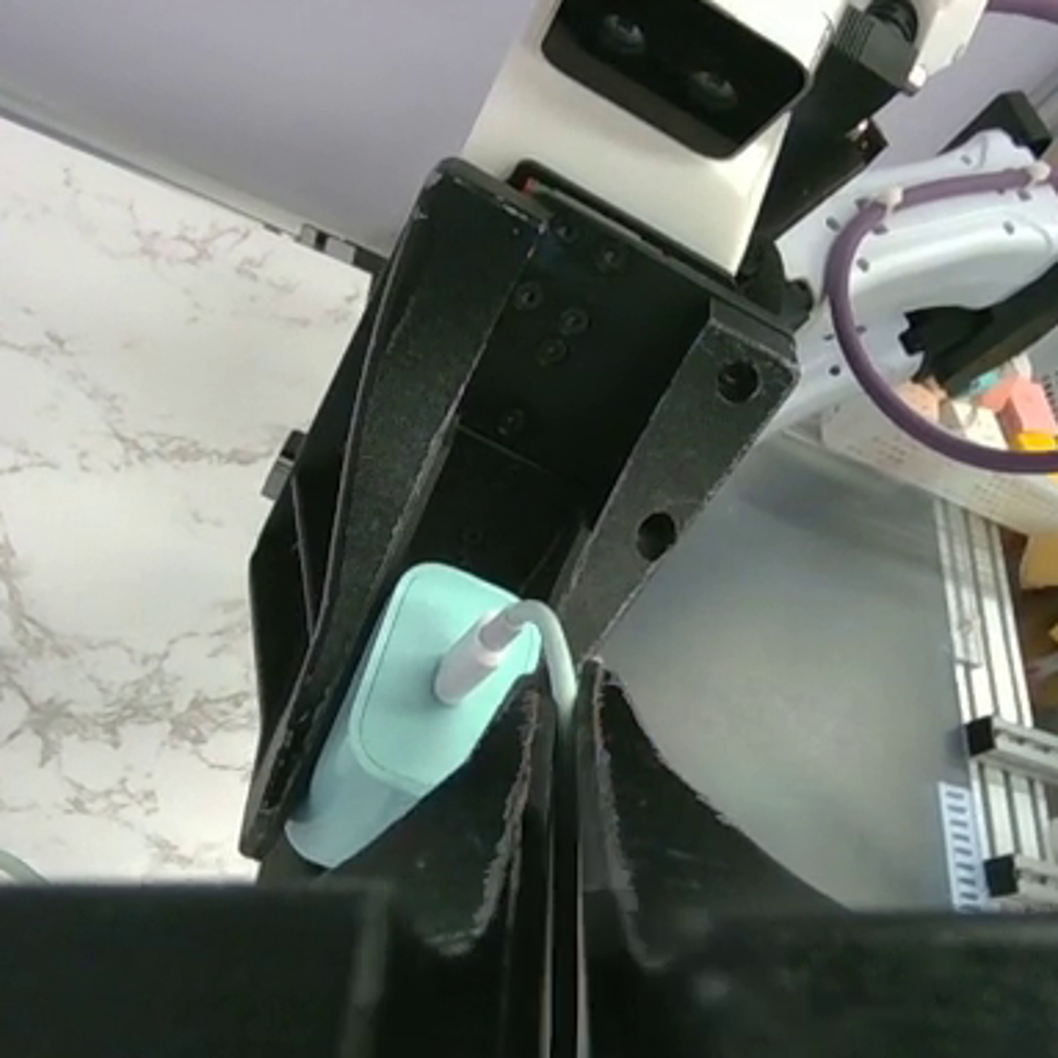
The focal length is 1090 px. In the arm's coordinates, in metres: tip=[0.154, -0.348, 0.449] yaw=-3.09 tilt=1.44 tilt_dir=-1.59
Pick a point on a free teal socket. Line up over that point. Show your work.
Free teal socket: at (399, 741)
Going straight down, the gripper lands at: (108, 1045)
Error right in the picture ≈ -0.009 m, ignoring height (the point only appears right of the landing spot because of the viewpoint)
Error up in the picture ≈ 0.005 m
Picture right, in the arm's axes = (cos(yaw), sin(yaw)) = (cos(-3.09), sin(-3.09)) = (-0.999, -0.052)
Picture up, in the arm's axes = (-sin(yaw), cos(yaw)) = (0.052, -0.999)
Move = error right × picture right + error up × picture up = -0.009 × (-0.999, -0.052) + 0.005 × (0.052, -0.999) = (0.009, -0.005) m
Target = tip + move = (0.154, -0.348) + (0.009, -0.005) = (0.163, -0.353) m
Length of the move = √(0.009² + (-0.005)²) = 0.010 m
Lined up to begin with (within 0.02 m)? 0.010 < 0.02, so yes
